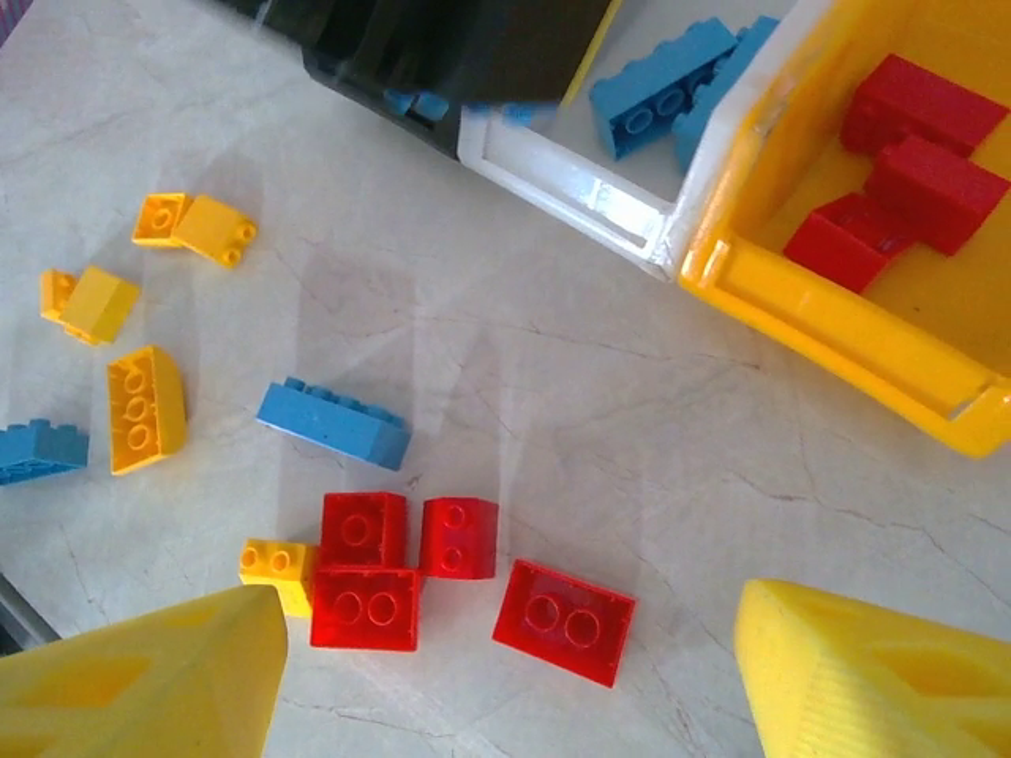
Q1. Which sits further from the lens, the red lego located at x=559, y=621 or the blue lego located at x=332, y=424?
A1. The blue lego

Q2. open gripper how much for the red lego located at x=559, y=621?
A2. 3.1 cm

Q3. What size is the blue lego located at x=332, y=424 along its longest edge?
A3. 7.0 cm

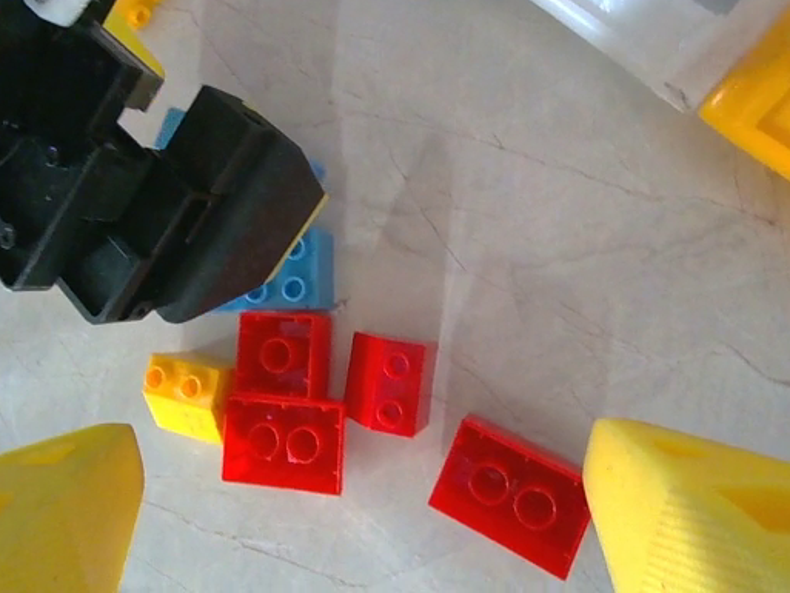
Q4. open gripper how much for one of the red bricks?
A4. 3.6 cm

